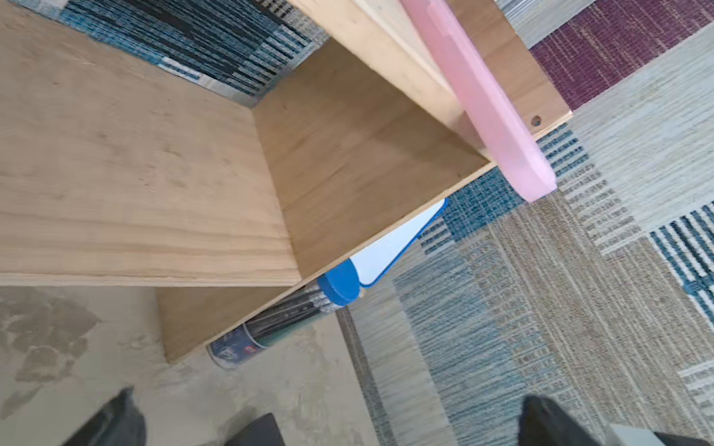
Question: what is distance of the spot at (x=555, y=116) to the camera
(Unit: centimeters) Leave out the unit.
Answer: 33

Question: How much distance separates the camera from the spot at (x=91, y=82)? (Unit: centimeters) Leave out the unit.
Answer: 32

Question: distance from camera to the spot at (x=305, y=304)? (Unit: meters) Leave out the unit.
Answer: 0.52

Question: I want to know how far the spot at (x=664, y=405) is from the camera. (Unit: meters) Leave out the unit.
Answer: 0.65

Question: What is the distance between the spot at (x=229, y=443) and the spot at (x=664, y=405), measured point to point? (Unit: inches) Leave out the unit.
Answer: 23

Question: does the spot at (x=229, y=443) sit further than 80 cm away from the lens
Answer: nope

